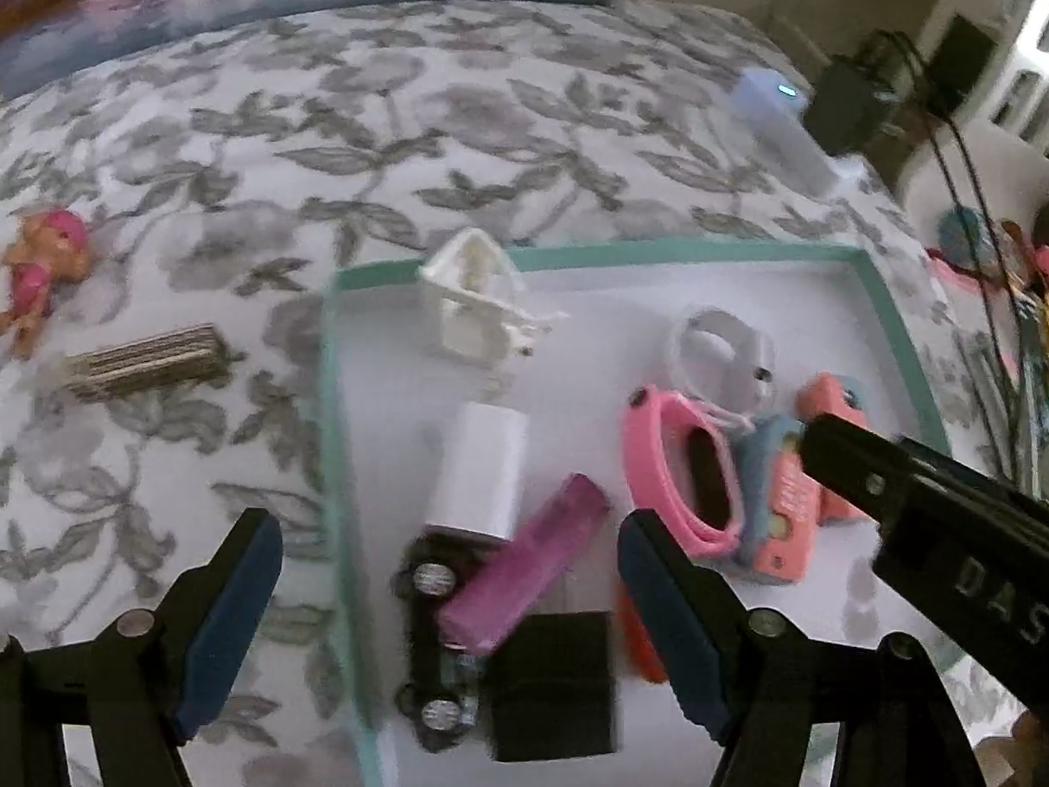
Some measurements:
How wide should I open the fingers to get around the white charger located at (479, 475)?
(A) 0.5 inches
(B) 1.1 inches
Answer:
(B) 1.1 inches
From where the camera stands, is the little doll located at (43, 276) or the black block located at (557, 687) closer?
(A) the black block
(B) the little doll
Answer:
(A) the black block
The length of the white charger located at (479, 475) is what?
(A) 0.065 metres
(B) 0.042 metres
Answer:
(B) 0.042 metres
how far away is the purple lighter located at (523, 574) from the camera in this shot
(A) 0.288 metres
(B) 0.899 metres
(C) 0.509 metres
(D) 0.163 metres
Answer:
(D) 0.163 metres
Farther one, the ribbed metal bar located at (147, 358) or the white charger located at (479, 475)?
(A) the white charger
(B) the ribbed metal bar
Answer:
(B) the ribbed metal bar
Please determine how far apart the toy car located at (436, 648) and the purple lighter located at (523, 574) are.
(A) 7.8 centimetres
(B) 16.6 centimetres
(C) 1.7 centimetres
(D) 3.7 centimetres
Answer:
(D) 3.7 centimetres
